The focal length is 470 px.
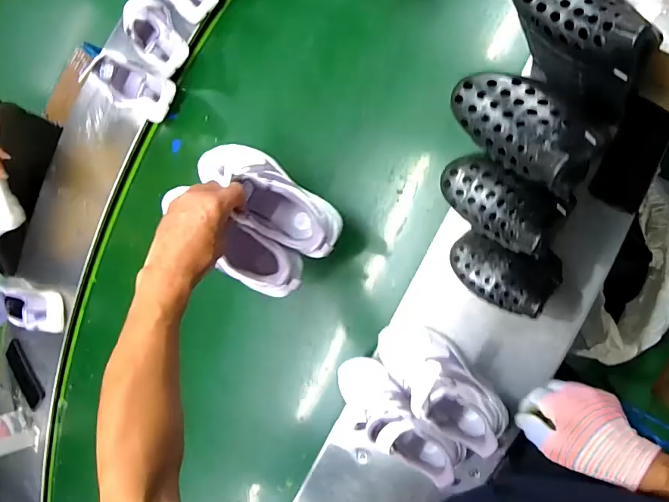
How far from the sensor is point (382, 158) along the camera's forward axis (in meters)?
0.727

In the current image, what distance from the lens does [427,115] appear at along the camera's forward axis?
69.6 cm

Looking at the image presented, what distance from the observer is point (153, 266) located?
0.423m

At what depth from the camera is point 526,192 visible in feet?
1.415

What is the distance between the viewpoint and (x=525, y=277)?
18.86 inches

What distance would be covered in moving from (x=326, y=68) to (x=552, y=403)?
596mm

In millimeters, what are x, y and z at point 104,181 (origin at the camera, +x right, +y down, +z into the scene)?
(-468, -116, 842)

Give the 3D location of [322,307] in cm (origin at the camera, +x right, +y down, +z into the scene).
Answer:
(-2.1, 9.1, 75.8)

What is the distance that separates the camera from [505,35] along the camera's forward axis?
65.5 cm

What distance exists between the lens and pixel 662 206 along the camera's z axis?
3.140 feet

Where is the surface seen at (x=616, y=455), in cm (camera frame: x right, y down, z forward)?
(24.3, 20.4, 34.4)

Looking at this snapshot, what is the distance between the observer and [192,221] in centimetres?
45.0

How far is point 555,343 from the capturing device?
0.573 m
